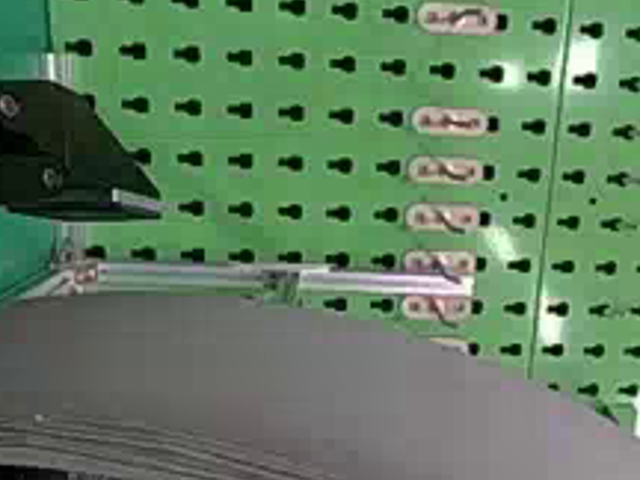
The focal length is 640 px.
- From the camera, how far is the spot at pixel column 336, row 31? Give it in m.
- 0.638 meters.
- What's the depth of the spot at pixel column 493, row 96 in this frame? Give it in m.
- 0.644 meters.
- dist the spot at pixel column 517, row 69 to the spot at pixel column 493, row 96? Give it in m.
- 0.036 meters.
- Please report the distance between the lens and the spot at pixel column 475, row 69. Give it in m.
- 0.640 meters.
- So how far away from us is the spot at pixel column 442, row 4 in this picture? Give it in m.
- 0.628 meters.
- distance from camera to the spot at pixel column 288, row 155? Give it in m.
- 0.664 meters.
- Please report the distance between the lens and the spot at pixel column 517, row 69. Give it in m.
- 0.638 meters.
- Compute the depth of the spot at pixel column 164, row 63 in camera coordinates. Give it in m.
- 0.650 meters.
